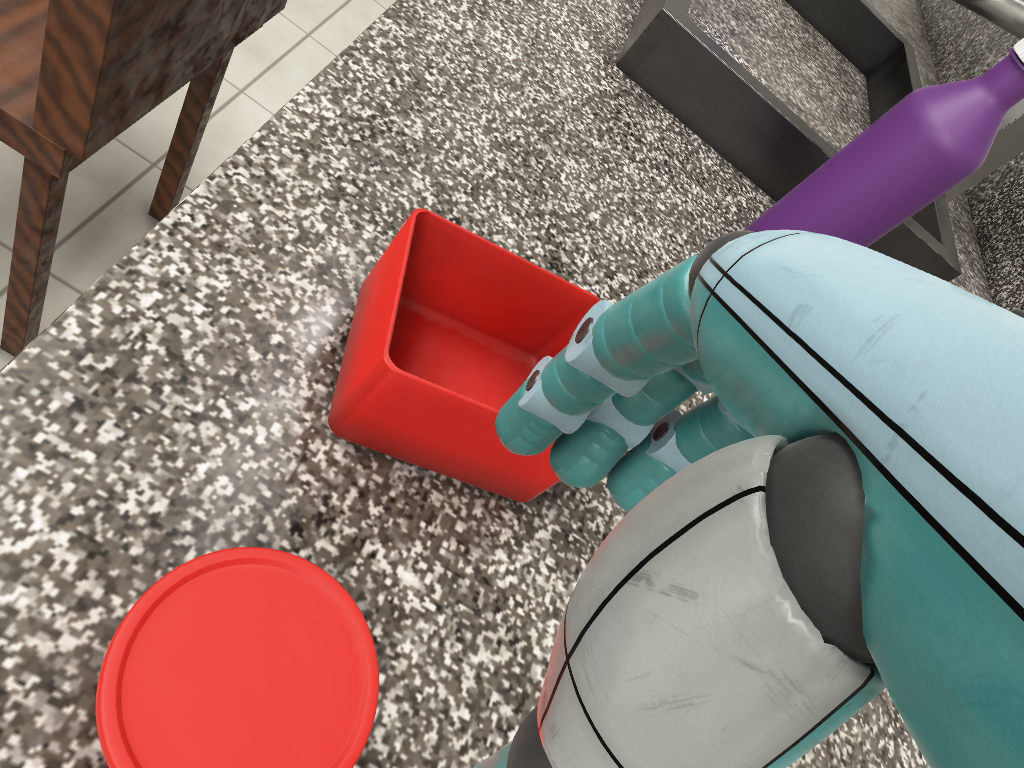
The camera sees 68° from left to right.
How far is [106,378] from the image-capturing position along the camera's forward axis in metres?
0.376

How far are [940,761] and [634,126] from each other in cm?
81.3

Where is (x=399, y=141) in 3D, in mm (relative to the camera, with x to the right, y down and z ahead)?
(-87, -187, 587)

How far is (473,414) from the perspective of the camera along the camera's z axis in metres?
0.399

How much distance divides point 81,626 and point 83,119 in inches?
26.83

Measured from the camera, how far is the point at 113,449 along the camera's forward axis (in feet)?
1.185

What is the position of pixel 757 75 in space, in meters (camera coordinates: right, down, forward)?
(0.354, -0.445, 1.098)

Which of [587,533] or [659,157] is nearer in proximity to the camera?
[587,533]

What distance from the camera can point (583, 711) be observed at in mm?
98

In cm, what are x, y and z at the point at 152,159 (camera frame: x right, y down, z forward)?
(-73.7, -46.0, 156.0)

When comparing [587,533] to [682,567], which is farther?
[587,533]

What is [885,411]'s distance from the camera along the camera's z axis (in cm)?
8.1

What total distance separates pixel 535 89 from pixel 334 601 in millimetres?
568

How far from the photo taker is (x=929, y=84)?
167.2 centimetres

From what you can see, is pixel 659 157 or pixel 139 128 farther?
pixel 139 128

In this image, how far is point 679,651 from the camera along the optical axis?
8.7 centimetres

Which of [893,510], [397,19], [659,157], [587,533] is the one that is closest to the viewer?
[893,510]

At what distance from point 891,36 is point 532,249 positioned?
1121mm

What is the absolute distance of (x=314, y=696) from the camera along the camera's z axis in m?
0.301

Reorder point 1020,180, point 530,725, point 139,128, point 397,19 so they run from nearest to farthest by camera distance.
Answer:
point 530,725 < point 397,19 < point 1020,180 < point 139,128

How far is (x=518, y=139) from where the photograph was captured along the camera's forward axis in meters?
0.678

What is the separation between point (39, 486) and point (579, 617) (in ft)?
1.056

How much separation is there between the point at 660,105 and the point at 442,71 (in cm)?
31.4
